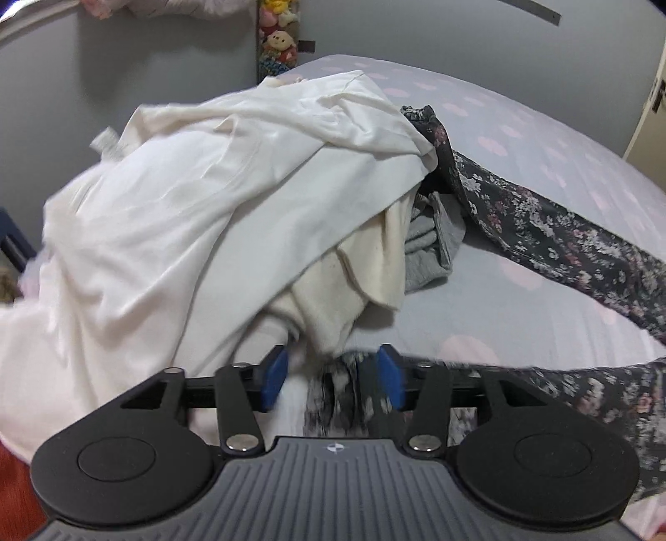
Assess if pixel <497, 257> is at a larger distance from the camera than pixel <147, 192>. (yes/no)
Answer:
yes
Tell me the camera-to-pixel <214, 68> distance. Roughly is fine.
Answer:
About 48 inches.
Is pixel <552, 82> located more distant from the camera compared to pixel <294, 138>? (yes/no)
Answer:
yes
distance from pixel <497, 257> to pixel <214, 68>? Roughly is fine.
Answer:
Just about 62 inches.
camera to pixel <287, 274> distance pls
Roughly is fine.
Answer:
7 inches, roughly.
